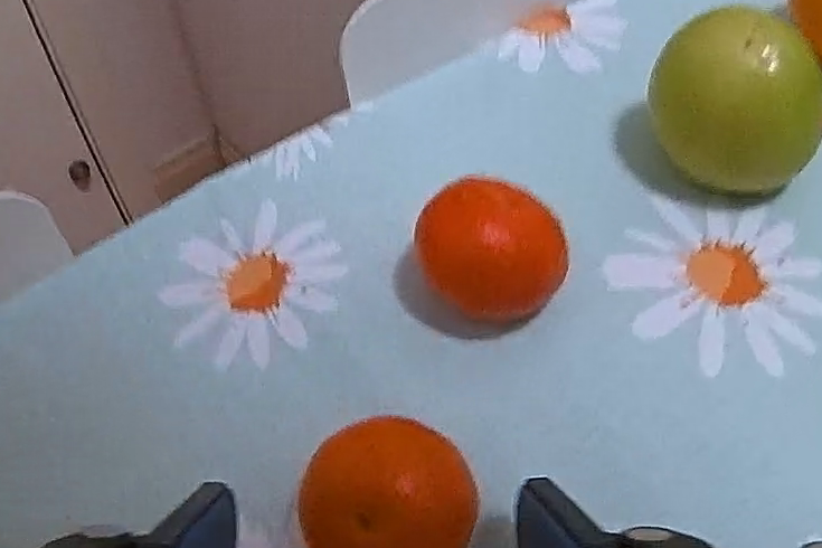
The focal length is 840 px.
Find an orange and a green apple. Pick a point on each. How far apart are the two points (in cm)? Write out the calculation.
Orange: at (388, 499), depth ≈ 16.1 cm
Green apple: at (736, 91), depth ≈ 20.5 cm
Difference across the image ≈ 13.5 cm
Depth difference = 20.5 - 16.1 = 4.4 cm
Total distance = √(difference across the image² + depth difference²) = √(13.5² + 4.4²) = 14.2 cm
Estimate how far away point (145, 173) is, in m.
1.32
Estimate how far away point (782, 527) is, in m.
0.17
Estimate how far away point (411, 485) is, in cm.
16.2
